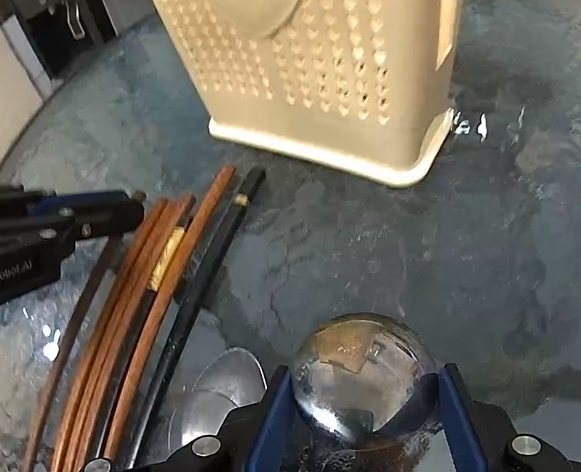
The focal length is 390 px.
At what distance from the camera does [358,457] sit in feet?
0.375

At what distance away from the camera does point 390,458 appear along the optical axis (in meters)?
0.111

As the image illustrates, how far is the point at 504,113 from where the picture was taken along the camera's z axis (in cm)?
18.8

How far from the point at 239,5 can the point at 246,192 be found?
85mm

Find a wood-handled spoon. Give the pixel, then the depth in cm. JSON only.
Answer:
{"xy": [358, 373], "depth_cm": 10.5}

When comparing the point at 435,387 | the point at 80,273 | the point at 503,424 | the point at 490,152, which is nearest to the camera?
the point at 503,424

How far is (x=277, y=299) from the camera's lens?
154 mm

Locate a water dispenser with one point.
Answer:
(48, 8)

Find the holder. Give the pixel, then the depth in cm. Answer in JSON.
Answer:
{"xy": [318, 20], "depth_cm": 12.0}

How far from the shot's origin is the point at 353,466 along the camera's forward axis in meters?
0.113

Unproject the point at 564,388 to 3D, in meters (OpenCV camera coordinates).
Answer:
(0.097, 0.055, 0.105)

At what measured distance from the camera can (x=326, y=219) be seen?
171 millimetres

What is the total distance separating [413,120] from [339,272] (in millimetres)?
68

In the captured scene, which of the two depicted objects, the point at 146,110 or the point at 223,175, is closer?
the point at 223,175

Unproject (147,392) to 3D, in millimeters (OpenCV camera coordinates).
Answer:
(-60, 60, 140)

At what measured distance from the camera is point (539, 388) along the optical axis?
0.355 ft

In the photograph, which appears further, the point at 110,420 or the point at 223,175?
the point at 223,175

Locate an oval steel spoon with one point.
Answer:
(219,405)

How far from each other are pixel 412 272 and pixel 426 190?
0.043 metres

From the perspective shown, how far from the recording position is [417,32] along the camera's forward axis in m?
0.108

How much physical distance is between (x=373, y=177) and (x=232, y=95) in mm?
83
